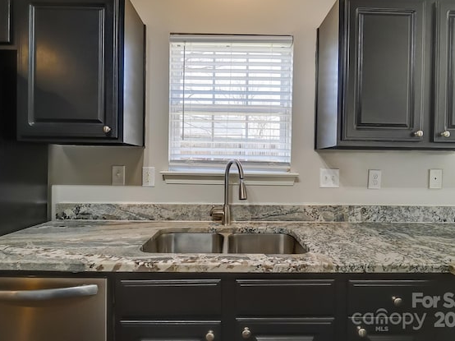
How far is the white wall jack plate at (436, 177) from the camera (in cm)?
172.0
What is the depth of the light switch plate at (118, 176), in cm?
169.7
